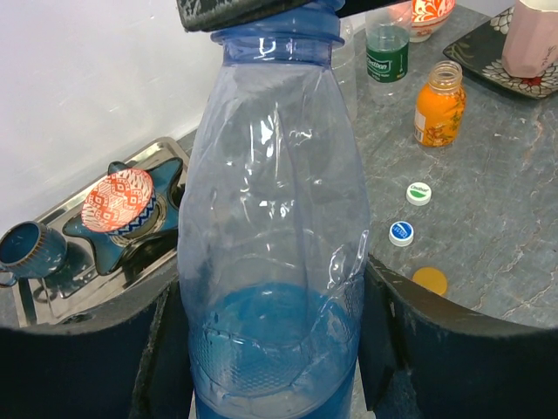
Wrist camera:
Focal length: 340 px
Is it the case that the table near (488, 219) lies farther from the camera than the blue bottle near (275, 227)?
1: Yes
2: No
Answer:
1
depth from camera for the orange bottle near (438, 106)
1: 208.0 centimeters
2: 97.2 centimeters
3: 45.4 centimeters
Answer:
3
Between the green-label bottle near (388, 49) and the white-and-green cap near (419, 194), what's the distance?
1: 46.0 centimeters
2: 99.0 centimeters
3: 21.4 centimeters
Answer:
3
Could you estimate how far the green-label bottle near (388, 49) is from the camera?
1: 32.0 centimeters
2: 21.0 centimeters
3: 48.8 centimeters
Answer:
3
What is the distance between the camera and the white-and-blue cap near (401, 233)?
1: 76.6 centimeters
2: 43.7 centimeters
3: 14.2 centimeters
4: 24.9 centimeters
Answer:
2
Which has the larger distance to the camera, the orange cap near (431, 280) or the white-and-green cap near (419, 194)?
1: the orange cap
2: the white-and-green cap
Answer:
2
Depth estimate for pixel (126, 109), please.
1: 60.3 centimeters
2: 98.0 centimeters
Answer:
1
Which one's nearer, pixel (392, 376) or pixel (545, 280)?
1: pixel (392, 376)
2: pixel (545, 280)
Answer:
1
